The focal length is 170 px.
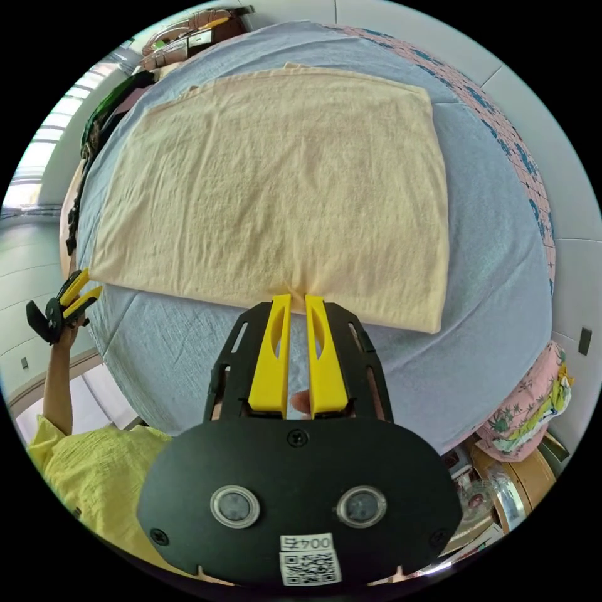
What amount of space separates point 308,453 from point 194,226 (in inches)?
8.19

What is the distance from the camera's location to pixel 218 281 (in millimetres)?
163

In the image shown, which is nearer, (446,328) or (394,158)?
(394,158)

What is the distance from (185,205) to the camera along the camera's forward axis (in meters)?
0.151

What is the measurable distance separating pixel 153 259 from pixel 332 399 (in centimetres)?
24.5

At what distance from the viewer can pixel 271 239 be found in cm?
15.1

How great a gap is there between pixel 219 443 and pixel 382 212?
0.181 m

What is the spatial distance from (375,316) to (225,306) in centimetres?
15.1

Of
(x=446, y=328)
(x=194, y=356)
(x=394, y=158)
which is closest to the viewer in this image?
(x=394, y=158)

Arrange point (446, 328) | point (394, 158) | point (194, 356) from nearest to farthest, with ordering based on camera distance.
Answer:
point (394, 158) → point (446, 328) → point (194, 356)

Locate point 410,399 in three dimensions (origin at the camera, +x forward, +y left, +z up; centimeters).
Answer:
(17.9, -13.8, -12.1)

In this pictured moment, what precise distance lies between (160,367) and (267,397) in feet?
0.857

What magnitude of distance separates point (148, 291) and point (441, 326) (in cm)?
37.1

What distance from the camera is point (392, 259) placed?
136 millimetres

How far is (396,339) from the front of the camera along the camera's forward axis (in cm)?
16.5

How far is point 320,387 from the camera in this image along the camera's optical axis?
65 millimetres

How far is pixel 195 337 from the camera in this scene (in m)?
0.189

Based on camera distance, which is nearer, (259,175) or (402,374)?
(259,175)

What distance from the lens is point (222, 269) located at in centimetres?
16.1

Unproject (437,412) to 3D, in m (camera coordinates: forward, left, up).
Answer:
(0.180, -0.197, -0.157)

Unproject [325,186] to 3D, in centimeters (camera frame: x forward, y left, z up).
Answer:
(13.5, -2.1, 10.6)

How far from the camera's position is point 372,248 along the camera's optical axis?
13.7 cm

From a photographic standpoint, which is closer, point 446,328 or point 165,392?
point 446,328
